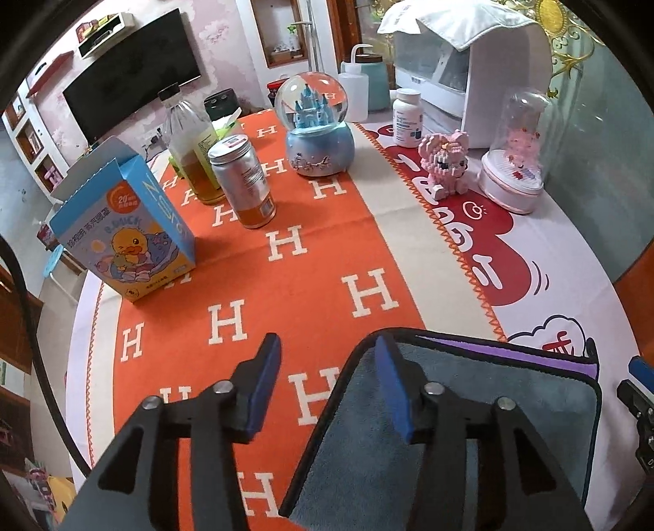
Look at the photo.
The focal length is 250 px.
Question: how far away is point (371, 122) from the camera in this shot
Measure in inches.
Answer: 18

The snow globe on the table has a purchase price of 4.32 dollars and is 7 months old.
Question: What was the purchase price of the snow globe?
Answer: The snow globe cost 4.32 dollars.

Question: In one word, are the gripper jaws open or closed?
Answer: Open

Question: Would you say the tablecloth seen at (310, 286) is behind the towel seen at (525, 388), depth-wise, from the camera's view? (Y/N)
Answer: Y

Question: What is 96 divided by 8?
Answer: It is 12.

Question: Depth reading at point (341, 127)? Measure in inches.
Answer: 12

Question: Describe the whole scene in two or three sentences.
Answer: A wide-angle view looks across a table covered by a pale cloth and an orange runner patterned with white letters H. On it are a blue cartoon duck box, a bottle, a can, a snow globe, pink ornaments and a folded grey cloth. Behind the table are a wall-mounted television, shelves and a white appliance.

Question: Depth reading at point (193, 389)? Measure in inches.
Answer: 8

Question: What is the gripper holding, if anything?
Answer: It doesn't appear to be holding anything.

